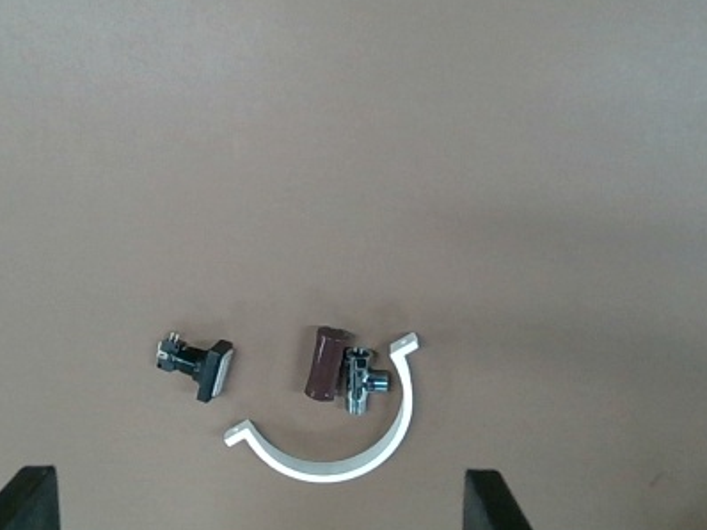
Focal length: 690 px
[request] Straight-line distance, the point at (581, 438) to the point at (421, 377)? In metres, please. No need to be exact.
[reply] My estimate is 0.16 m.
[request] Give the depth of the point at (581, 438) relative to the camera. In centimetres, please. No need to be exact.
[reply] Estimated at 66 cm.
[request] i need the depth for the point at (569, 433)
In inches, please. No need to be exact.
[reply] Close to 26 in.
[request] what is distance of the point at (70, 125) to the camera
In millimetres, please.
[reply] Looks like 581 mm.
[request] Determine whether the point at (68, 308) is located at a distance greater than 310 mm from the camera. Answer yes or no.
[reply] Yes
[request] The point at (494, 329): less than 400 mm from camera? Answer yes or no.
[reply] No
